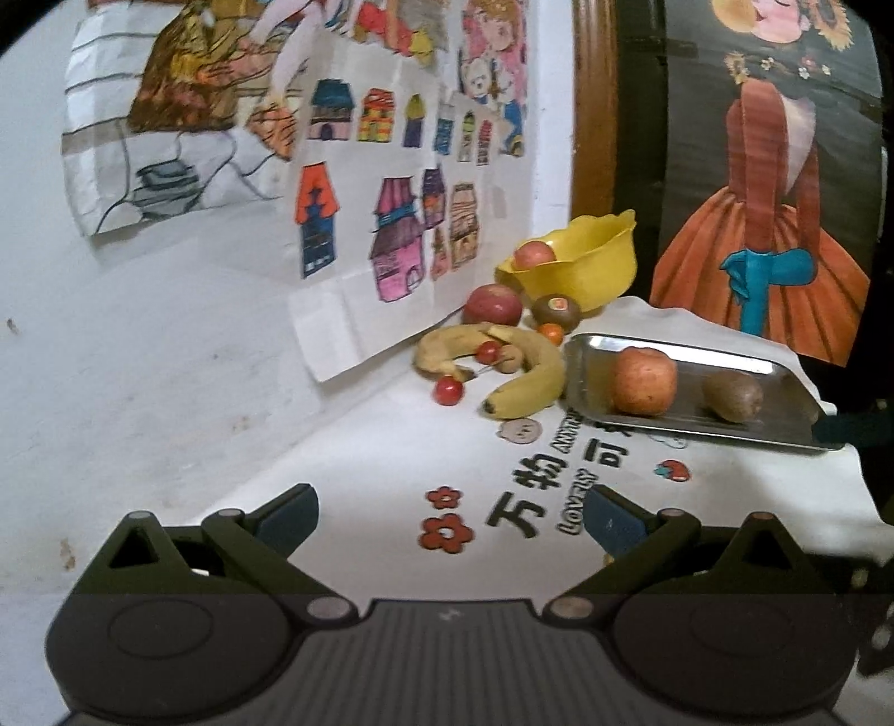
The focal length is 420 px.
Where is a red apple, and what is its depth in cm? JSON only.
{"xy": [493, 305], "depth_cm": 47.9}
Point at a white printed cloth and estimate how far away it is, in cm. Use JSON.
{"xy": [391, 464], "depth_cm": 28.4}
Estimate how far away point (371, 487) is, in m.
0.262
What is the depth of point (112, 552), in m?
0.062
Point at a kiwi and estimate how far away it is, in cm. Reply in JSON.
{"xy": [732, 395], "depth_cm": 31.9}
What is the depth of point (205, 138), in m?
0.167
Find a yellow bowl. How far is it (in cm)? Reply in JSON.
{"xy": [581, 268], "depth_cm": 49.7}
